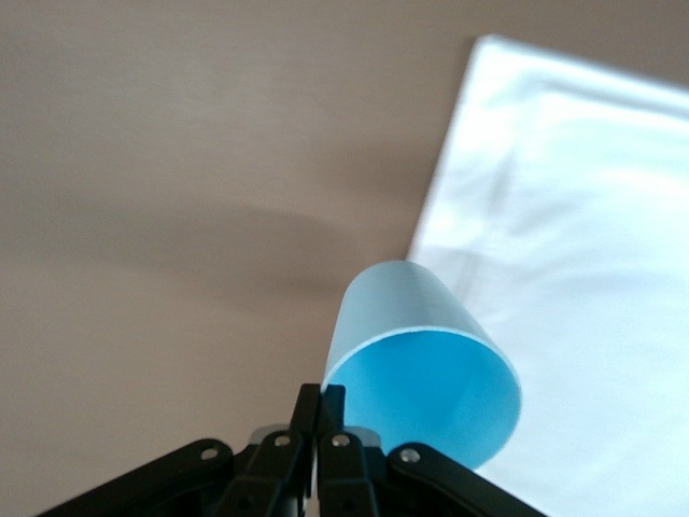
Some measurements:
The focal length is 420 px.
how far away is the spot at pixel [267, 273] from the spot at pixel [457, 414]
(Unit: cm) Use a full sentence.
The 3D distance between the spot at pixel [457, 414] and the spot at pixel [267, 273] comes to 16.5 centimetres.
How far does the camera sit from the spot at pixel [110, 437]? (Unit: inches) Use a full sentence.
In this image, the depth of the spot at pixel [110, 437] is roughly 13.4 inches.
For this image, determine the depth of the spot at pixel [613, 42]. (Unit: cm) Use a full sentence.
From the viewpoint of this photo, the spot at pixel [613, 42] is 25.3 centimetres away.
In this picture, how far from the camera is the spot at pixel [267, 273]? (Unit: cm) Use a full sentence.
From where the picture was taken, the spot at pixel [267, 273] is about 29.8 centimetres away.
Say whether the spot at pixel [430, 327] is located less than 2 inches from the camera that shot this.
Nope.
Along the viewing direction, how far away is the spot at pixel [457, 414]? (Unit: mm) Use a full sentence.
The distance between the lens and the spot at pixel [457, 414] is 187 millimetres.
